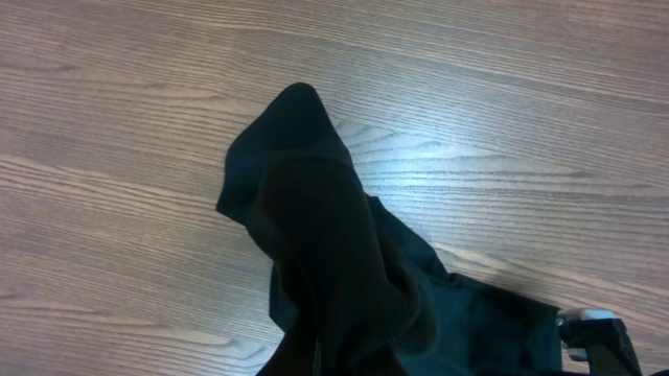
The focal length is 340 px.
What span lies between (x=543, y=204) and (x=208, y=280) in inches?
16.20

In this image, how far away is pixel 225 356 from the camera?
16.14 inches

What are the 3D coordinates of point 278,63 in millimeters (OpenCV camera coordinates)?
(-68, -149, 400)

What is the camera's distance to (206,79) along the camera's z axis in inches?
15.75

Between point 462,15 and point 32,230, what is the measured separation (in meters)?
0.575

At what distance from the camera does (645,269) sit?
0.406 metres

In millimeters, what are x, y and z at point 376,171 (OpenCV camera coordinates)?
(48, -21, 403)

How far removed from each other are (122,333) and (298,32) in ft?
1.376

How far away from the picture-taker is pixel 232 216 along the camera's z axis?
0.404 metres

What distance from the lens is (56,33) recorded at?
399 mm

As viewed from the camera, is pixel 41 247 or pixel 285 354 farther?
pixel 41 247

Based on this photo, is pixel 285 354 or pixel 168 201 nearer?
pixel 285 354

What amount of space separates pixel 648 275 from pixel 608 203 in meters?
0.100

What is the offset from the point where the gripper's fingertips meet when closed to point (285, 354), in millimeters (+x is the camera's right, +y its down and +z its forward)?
(-8, -4, -35)

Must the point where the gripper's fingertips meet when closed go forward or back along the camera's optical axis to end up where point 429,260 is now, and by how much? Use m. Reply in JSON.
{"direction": "forward", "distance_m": 0.302}

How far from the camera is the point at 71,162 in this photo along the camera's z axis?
0.403m

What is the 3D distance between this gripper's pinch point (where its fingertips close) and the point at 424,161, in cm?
33.2

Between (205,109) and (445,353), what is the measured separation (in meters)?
0.393

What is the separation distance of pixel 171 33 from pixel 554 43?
453 mm

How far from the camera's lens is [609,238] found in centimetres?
40.5

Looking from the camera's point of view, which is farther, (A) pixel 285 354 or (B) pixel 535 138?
(B) pixel 535 138

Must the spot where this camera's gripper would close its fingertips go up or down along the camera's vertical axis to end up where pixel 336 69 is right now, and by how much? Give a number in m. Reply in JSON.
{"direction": "up", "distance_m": 0.175}

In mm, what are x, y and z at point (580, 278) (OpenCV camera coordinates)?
(296, 108, 406)

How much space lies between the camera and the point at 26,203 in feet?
1.326

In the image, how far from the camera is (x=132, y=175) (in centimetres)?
40.3
